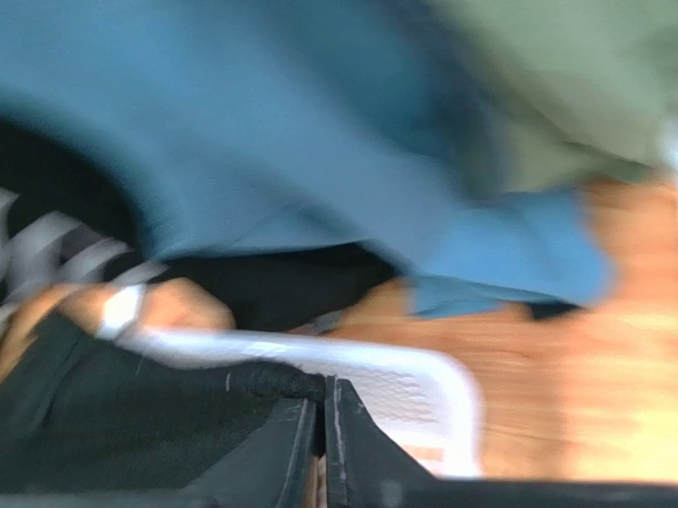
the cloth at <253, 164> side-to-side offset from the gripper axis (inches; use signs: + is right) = -1.2
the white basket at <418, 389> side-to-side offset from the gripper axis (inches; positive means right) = +2.5
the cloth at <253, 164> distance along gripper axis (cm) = 14.6
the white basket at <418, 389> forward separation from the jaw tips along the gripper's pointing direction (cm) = 12.3
